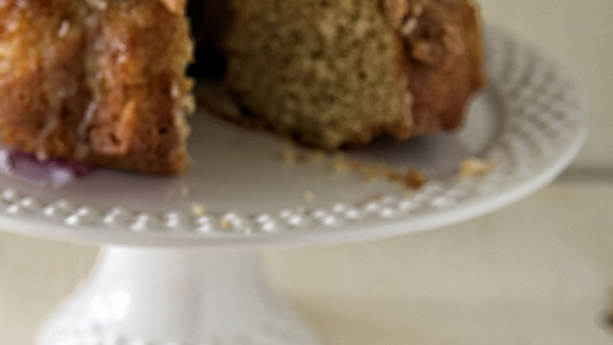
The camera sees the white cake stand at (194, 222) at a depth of 75 cm.
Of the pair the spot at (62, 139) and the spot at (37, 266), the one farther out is the spot at (37, 266).
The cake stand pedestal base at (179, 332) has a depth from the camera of 84 cm.
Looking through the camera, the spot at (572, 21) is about 100 cm away.
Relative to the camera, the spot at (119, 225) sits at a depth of 75 cm.
